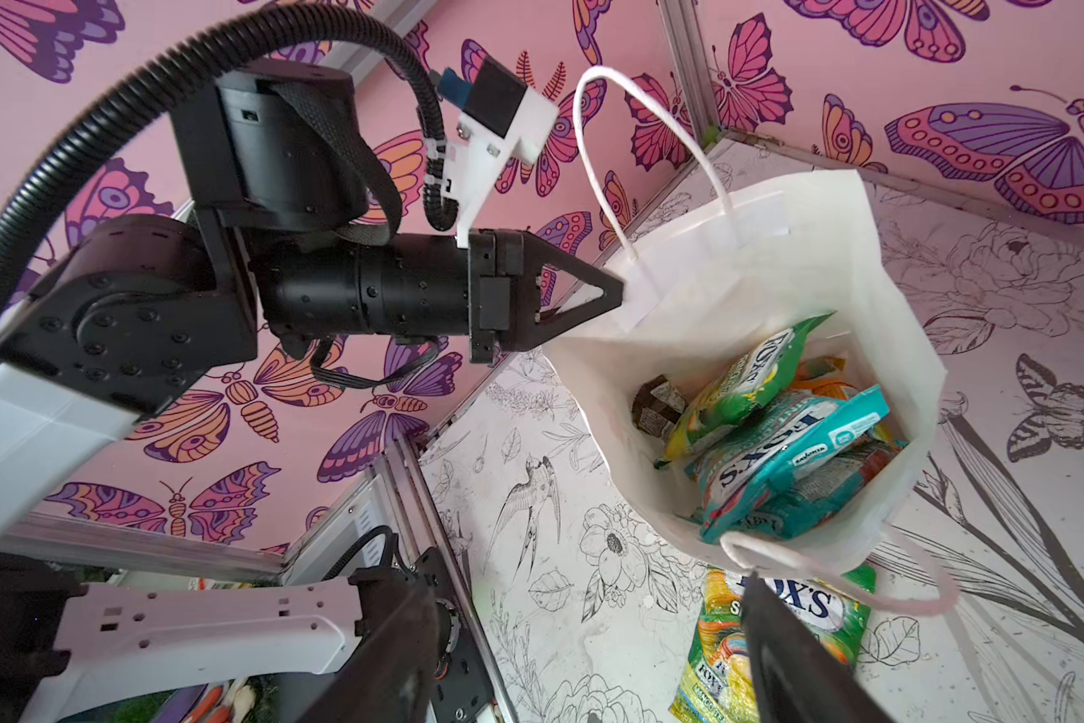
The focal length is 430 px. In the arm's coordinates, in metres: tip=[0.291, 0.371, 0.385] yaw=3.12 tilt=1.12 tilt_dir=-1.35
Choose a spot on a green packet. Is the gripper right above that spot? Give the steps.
Green packet: pixel (759, 373)
Where the gripper would land: (777, 658)
Error right in the picture ≈ 0.046 m, ignoring height (the point only appears left of the landing spot because of the viewpoint)
Error up in the picture ≈ 0.169 m
Picture right, in the arm's axes = (cos(yaw), sin(yaw)) = (cos(3.12), sin(3.12)) = (-1.000, 0.022)
Picture up, in the arm's axes = (-sin(yaw), cos(yaw)) = (-0.022, -1.000)
Move = error right * picture right + error up * picture up = 0.046 * (-1.000, 0.022) + 0.169 * (-0.022, -1.000) = (-0.050, -0.168) m
Goal = tip + move = (0.291, 0.371) + (-0.050, -0.168) = (0.241, 0.203) m
Length of the move = sqrt((-0.050)^2 + (-0.168)^2) = 0.175 m
Lined up (within 0.02 m)? 0.175 >= 0.02, so no
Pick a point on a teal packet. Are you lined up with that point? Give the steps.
Teal packet: pixel (806, 426)
Where the gripper would land: (777, 658)
Error right in the picture ≈ 0.065 m
Error up in the picture ≈ 0.108 m
Picture right, in the arm's axes = (cos(yaw), sin(yaw)) = (cos(3.12), sin(3.12)) = (-1.000, 0.022)
Picture up, in the arm's axes = (-sin(yaw), cos(yaw)) = (-0.022, -1.000)
Move = error right * picture right + error up * picture up = 0.065 * (-1.000, 0.022) + 0.108 * (-0.022, -1.000) = (-0.067, -0.107) m
Goal = tip + move = (0.291, 0.371) + (-0.067, -0.107) = (0.224, 0.264) m
Length of the move = sqrt((-0.067)^2 + (-0.107)^2) = 0.126 m
Lined up (within 0.02 m)? 0.126 >= 0.02, so no
